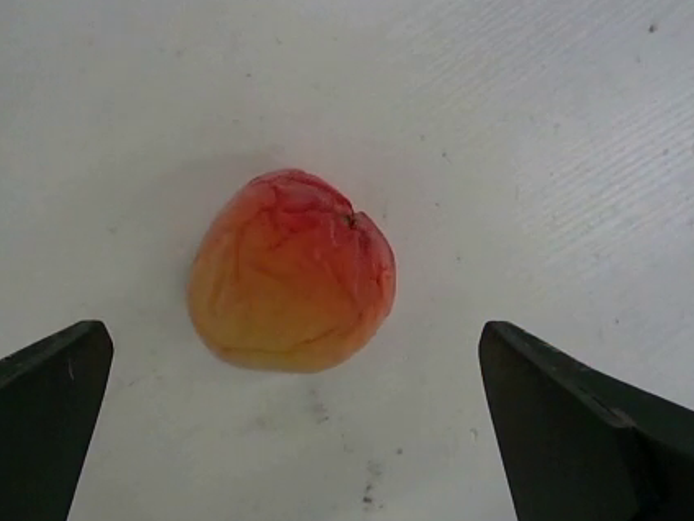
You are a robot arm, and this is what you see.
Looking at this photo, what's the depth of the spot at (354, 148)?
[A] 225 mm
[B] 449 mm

A

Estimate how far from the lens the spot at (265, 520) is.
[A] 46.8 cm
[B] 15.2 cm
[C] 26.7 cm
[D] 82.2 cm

C

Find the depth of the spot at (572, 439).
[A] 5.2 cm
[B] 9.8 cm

B

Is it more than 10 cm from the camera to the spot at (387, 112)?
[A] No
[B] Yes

B

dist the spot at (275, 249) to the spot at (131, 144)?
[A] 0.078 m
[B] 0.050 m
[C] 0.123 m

A

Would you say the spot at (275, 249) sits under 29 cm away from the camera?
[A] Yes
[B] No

A

